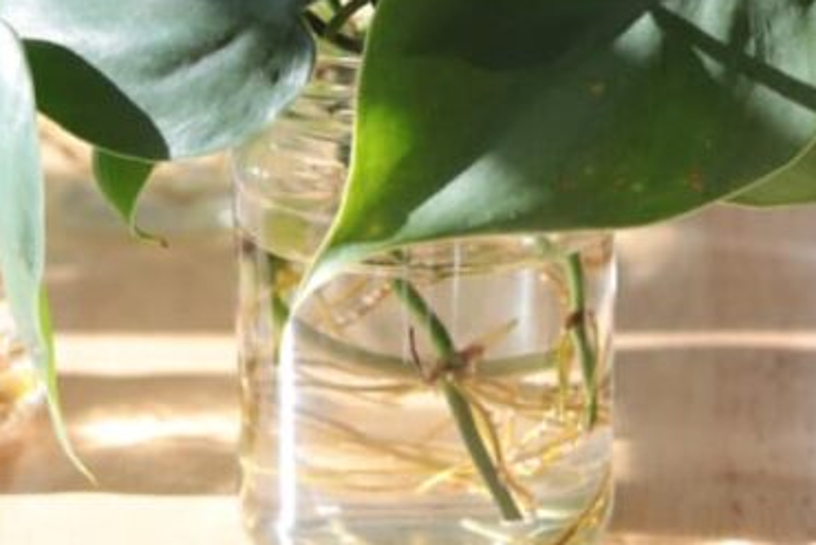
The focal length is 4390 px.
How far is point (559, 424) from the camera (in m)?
0.795
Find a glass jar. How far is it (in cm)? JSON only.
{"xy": [413, 389], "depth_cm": 78.2}
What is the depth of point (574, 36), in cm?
72.2
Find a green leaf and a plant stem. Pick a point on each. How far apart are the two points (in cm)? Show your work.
Green leaf: at (596, 43), depth ≈ 72.1 cm
Plant stem: at (459, 402), depth ≈ 78.0 cm
Difference across the image ≈ 6.9 cm
Depth difference = 78.0 - 72.1 = 5.9 cm
Straight-line distance = sqrt(difference across the image^2 + depth difference^2) = sqrt(6.9^2 + 5.9^2) = 9.1 cm
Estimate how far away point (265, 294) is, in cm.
80.3
